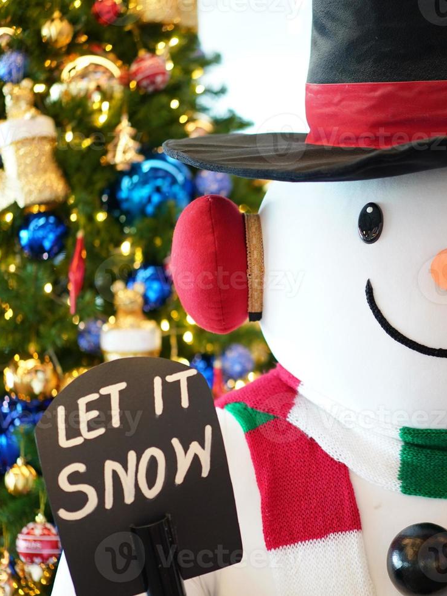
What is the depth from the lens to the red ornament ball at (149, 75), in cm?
213.7
